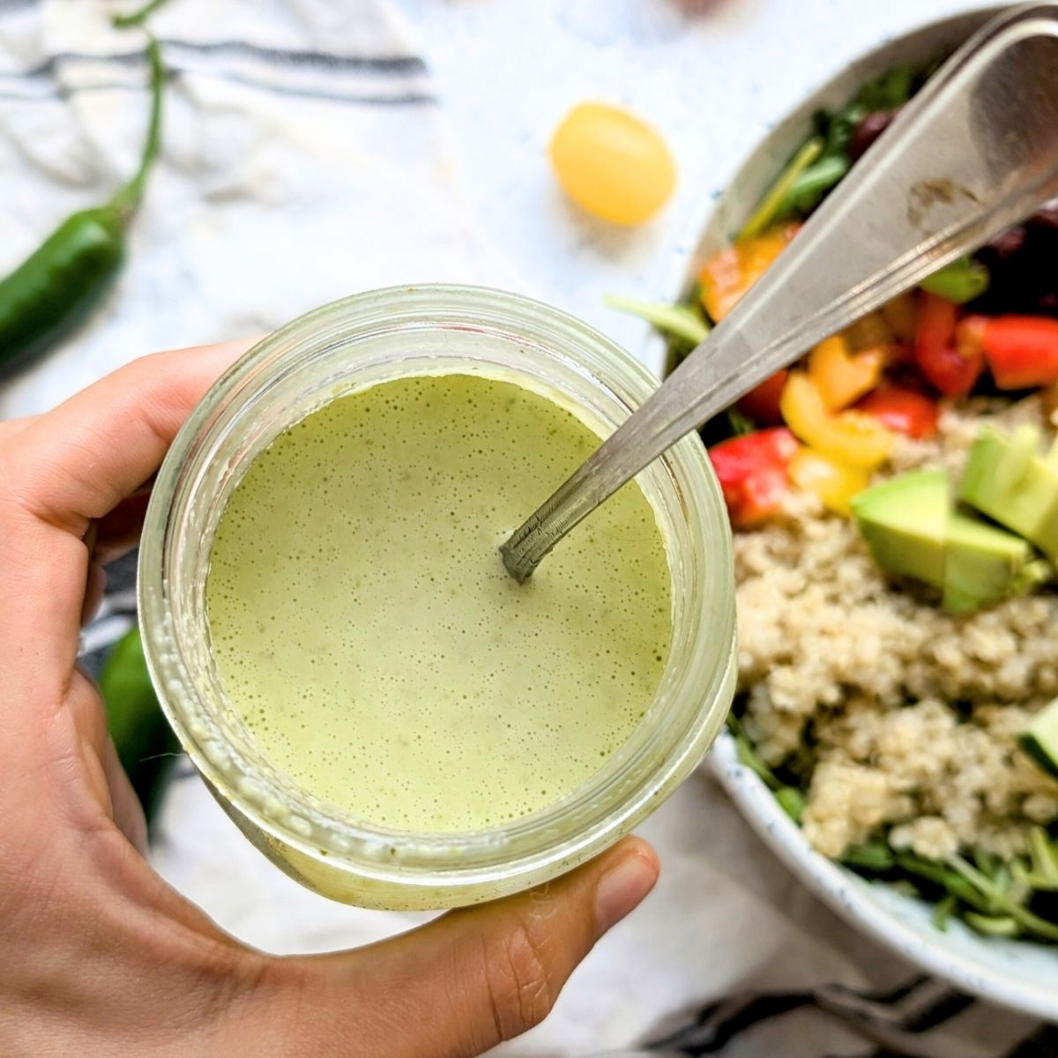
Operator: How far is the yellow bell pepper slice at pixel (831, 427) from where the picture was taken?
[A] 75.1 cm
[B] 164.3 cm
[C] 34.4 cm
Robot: [C] 34.4 cm
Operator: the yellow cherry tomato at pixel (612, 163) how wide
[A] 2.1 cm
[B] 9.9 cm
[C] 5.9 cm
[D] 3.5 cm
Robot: [A] 2.1 cm
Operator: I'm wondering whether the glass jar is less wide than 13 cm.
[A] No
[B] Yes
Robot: [B] Yes
